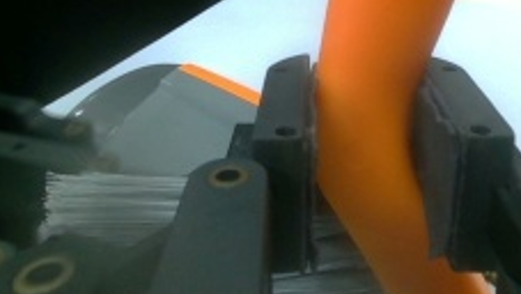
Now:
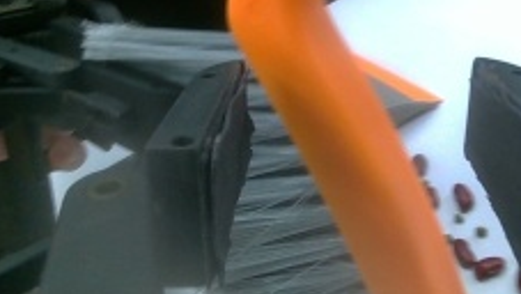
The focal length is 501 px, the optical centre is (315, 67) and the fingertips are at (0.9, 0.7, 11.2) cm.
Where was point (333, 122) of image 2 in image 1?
[356, 192]
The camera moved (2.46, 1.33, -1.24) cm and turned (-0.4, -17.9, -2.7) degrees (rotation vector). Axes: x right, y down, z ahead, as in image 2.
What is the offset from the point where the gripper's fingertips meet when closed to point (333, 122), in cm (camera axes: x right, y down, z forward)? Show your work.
Same point in image 1: (356, 192)
Lens distortion: small
Without the rotation = (356, 192) rotated by (0.4, 17.9, 2.7) degrees = (516, 204)
Parallax in x = 516 - 333 = 183 px
Pixels from centre = 516 - 315 = 201 px
Depth = (focal length × move right - pixels from centre × move ahead) / parallax = (501 × 2.46 - 201 × (-1.24)) / 183 = (1232.46 - (-249.24)) / 183 = 1481.7 / 183 = 8.1 cm
Right of the camera = (x - centre x) × depth / focal length = (333 - 315) × 8.1 / 501 = 0.3 cm
Down from the camera = (y - centre y) × depth / focal length = (122 - 67) × 8.1 / 501 = 0.9 cm
From the fingertips = (right, down, depth) - fingertips = (0.3, 0.9, 8.1) - (0.9, 0.7, 11.2) = (-0.6, 0.2, -3.1) cm
Between the fingers? maybe
